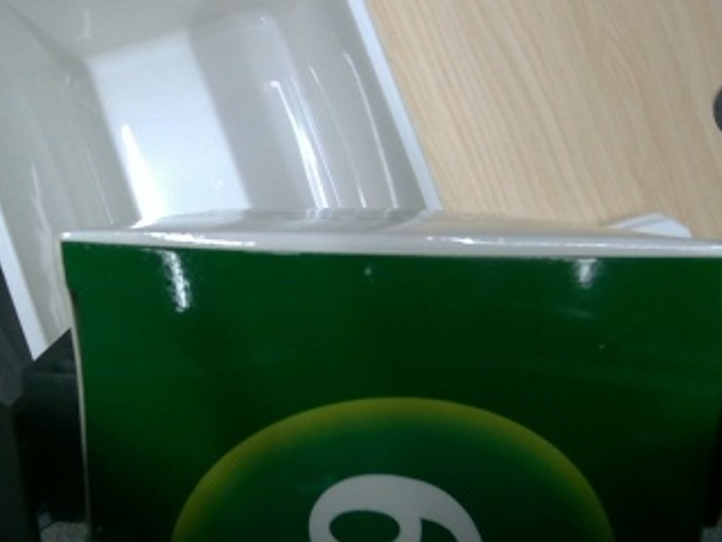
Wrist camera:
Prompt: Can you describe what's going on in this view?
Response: A glossy green box with a pale rounded character inside a yellow-edged circle fills the lower part of the view. Behind it is a white, shiny container that looks empty, resting on a light wood-grain surface. Dark parts, possibly of a gripper, show at the lower left.

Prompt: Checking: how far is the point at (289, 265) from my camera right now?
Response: 6.1 cm

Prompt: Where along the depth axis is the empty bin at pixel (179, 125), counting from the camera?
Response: 32.5 cm

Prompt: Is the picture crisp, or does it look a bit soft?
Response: A bit soft and grainy.

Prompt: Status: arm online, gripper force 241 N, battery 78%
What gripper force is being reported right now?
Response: 241 N

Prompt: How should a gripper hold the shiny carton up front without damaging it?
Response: Grip opposite sides gently, without crushing it.

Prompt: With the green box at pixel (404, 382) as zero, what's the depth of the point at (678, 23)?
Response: 33.5 cm

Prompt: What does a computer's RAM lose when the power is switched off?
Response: The data stored in it.

